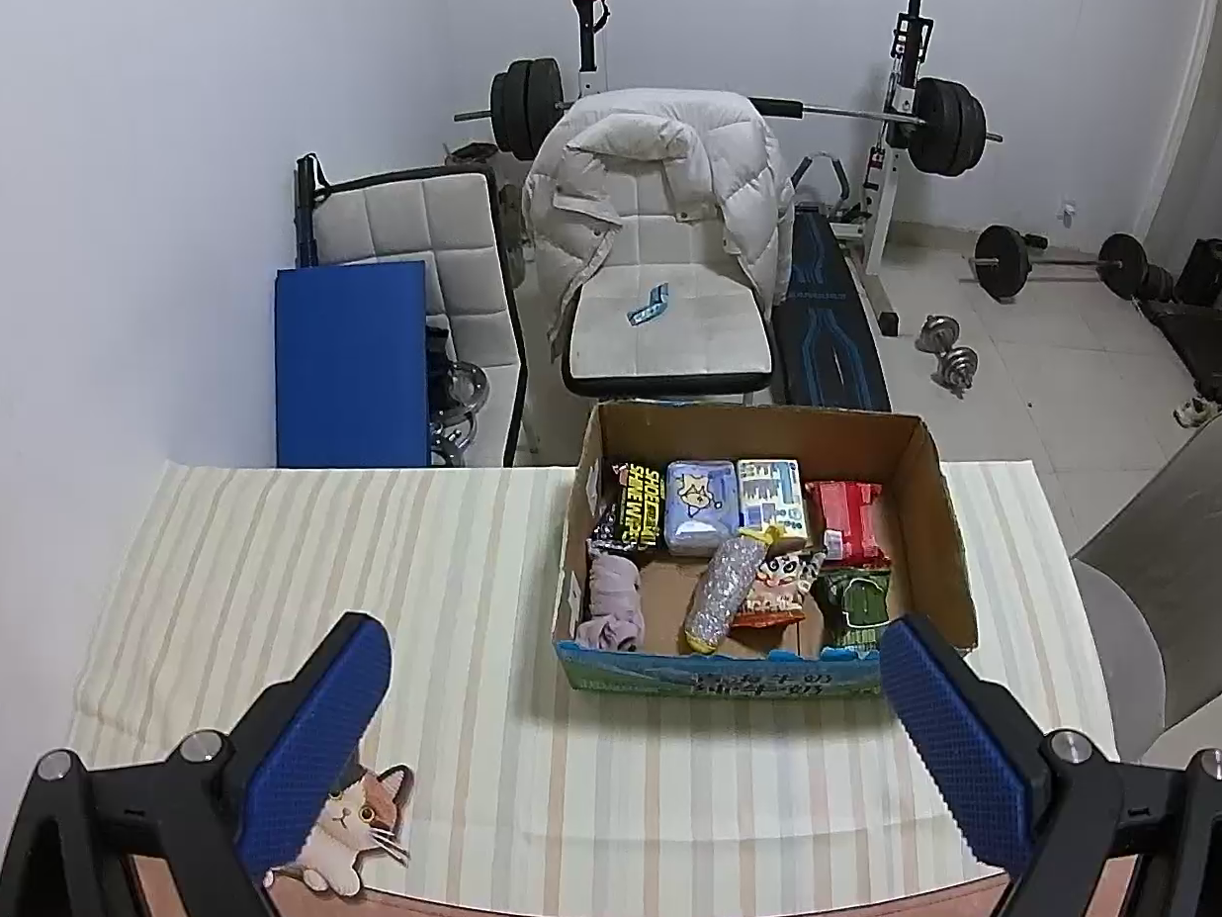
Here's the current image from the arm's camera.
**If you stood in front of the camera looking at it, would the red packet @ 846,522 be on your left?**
Yes.

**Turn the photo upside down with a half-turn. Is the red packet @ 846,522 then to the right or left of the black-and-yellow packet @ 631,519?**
Left.

